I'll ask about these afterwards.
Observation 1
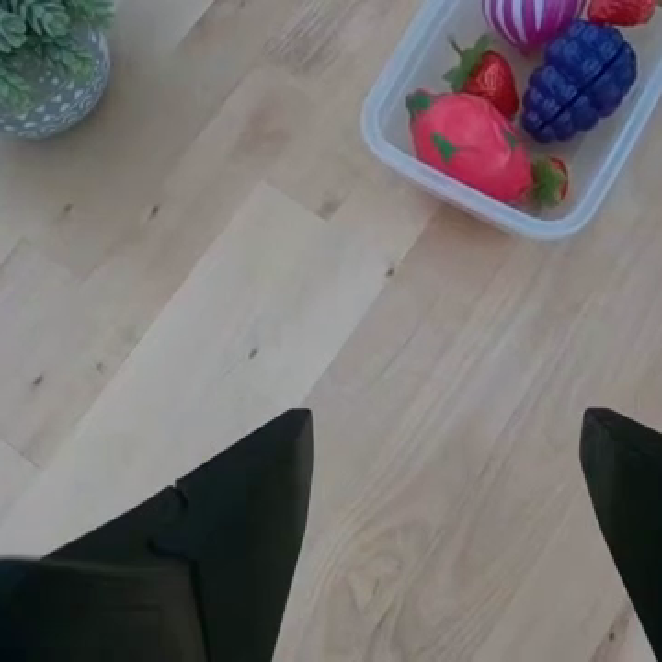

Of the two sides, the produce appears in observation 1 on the right.
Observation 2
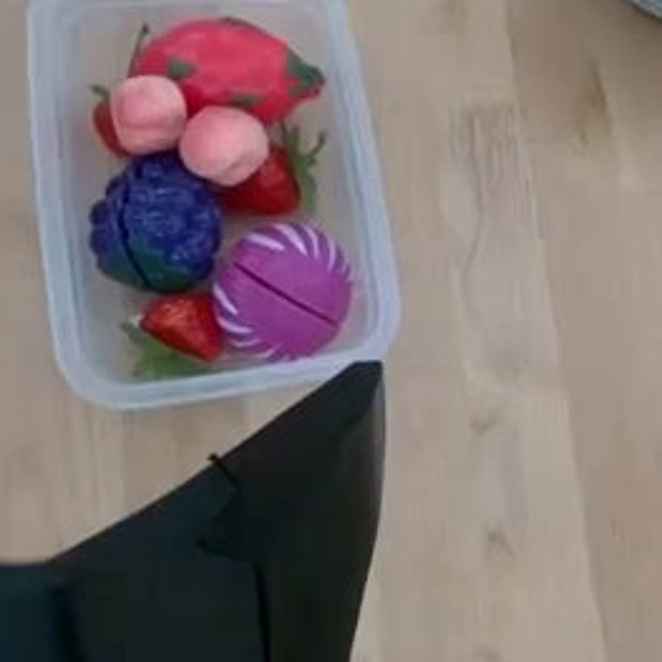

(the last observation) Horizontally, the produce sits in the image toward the left.
